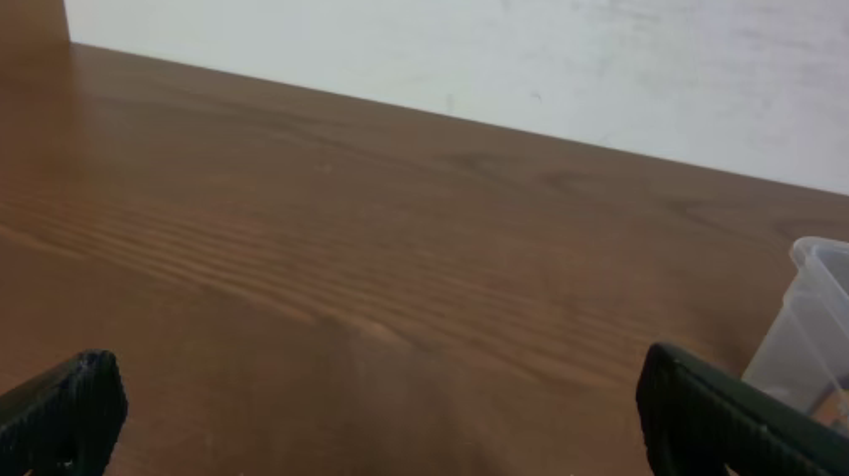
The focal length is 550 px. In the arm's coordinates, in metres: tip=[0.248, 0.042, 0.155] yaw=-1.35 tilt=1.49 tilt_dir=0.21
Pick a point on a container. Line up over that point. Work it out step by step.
Container: at (824, 366)
Spot straight below the gripper: below the picture
Offset right in the picture ~ 0.213 m
Offset up in the picture ~ 0.097 m
Picture right, in the arm's axes = (cos(yaw), sin(yaw)) = (cos(-1.35), sin(-1.35)) = (0.219, -0.976)
Picture up, in the arm's axes = (-sin(yaw), cos(yaw)) = (0.976, 0.219)
Move = offset right * picture right + offset up * picture up = 0.213 * (0.219, -0.976) + 0.097 * (0.976, 0.219) = (0.141, -0.187) m
Goal = tip + move = (0.248, 0.042) + (0.141, -0.187) = (0.389, -0.145) m
Length of the move = sqrt(0.141**2 + (-0.187)**2) = 0.234 m
Lined up before moving (within 0.02 m)? 0.234 >= 0.02, so no
